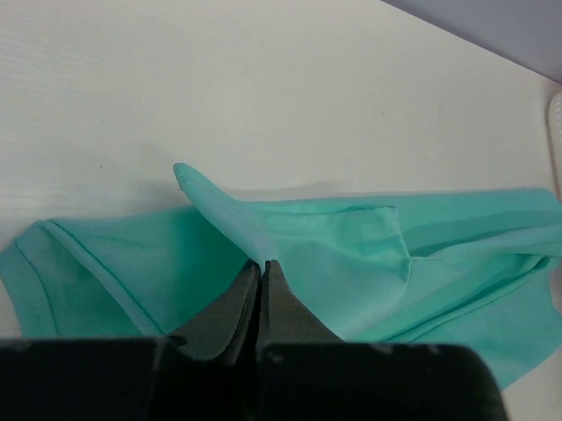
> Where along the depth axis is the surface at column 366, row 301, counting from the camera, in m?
Approximately 0.265 m.
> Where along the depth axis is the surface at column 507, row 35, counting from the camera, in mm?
Approximately 468 mm.
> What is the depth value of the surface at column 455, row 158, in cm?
Approximately 41.2 cm.
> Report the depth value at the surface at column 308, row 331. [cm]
Approximately 7.9 cm.
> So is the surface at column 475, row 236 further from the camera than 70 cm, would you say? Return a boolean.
False
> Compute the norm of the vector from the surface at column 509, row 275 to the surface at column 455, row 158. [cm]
Approximately 14.8 cm.
